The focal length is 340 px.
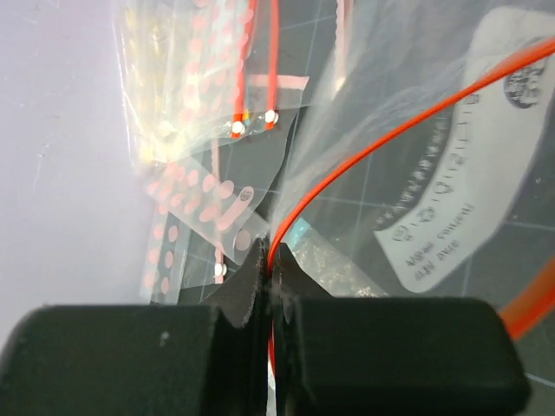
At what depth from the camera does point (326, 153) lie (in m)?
0.375

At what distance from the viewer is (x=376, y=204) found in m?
0.331

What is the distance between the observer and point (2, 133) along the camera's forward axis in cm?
41.6

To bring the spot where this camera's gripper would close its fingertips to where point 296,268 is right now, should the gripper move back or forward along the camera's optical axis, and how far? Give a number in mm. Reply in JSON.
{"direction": "back", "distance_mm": 39}

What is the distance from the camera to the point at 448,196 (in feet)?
0.959

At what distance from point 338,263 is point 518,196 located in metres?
0.164

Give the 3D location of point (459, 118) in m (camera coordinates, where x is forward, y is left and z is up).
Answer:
(0.296, -0.158, 0.080)

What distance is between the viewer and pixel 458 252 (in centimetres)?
28.1

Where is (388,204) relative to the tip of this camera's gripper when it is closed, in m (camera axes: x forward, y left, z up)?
(0.174, -0.109, 0.024)

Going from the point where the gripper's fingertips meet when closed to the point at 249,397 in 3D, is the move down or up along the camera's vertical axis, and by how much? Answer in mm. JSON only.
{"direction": "down", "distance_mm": 19}

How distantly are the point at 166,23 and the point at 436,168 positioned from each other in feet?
1.588

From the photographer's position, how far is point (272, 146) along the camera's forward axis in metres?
0.422

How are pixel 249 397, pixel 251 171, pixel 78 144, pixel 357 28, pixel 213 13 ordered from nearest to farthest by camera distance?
pixel 249 397 → pixel 357 28 → pixel 251 171 → pixel 78 144 → pixel 213 13

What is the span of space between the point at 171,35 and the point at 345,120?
0.364 meters

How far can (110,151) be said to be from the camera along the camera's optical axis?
517mm

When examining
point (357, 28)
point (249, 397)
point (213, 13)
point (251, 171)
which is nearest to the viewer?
point (249, 397)

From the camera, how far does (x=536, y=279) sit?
24.7 cm

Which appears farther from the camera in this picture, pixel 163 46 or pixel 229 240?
pixel 163 46

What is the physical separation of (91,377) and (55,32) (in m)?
0.556

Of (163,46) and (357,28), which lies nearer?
(357,28)

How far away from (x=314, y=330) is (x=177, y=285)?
0.501 meters

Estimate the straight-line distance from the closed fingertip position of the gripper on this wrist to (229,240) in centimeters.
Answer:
28.3

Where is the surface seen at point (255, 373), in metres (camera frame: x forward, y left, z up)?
(0.063, 0.004, -0.030)

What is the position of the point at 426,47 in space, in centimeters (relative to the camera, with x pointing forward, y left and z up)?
(32.5, -14.3, 15.7)

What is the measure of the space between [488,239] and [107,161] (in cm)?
50.4

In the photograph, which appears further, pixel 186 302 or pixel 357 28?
pixel 186 302

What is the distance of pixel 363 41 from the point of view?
367 millimetres
